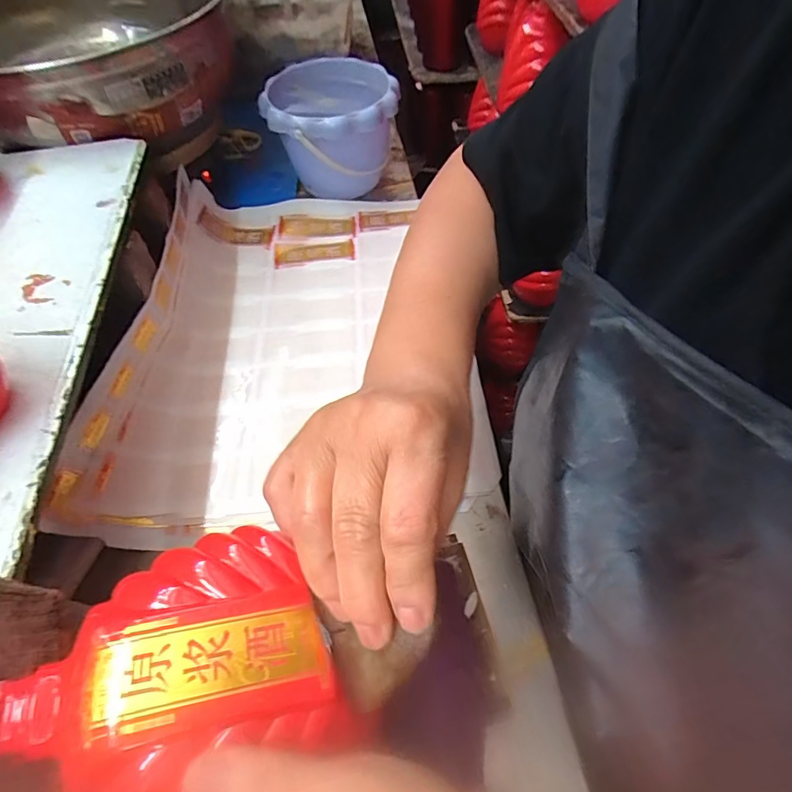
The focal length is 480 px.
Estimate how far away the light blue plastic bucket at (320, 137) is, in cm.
60.1
